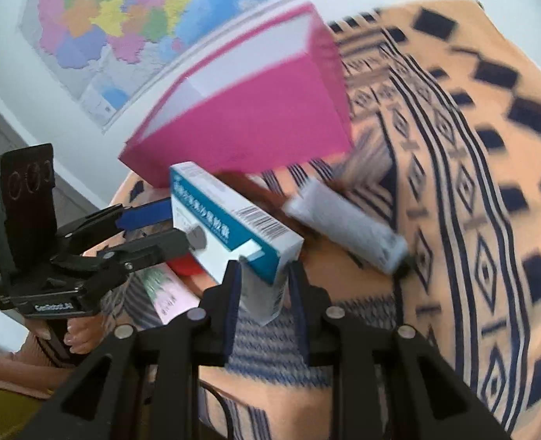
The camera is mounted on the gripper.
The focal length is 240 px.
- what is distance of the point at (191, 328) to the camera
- 0.071 metres.
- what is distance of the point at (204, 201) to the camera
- 0.143 metres.
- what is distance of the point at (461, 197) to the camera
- 0.127 metres.
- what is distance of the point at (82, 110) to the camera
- 0.595 metres.
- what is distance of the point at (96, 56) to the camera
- 0.402 metres.
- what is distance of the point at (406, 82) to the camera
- 0.216 metres.
